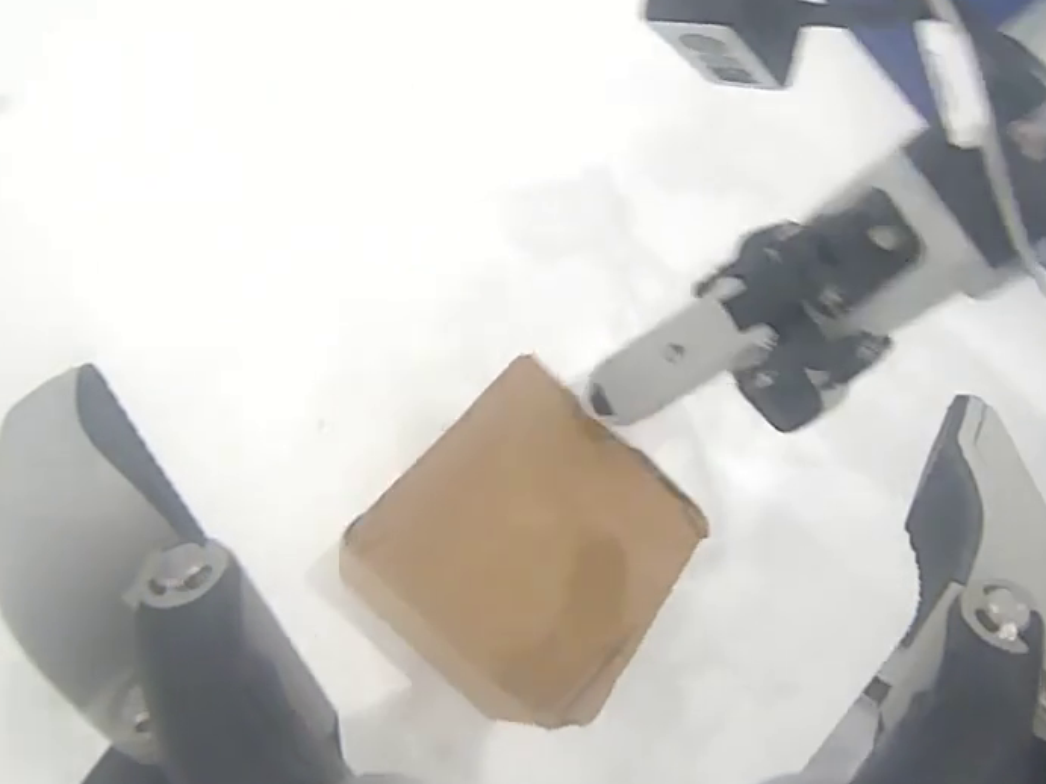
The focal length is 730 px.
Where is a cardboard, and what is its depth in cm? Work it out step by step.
Location: (532, 545)
Edges: (422, 455), (635, 649)
Size in pixels = √((635 − 422)² + (649 − 455)²) = 288 px
Actual size ≈ 8.4 cm
Distance from the camera = focal length × actual size / size in pixels = 730 × 8.4 / 288 = 21.3 cm
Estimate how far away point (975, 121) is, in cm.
18.8
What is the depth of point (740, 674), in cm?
30.3
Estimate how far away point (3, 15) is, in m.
0.29
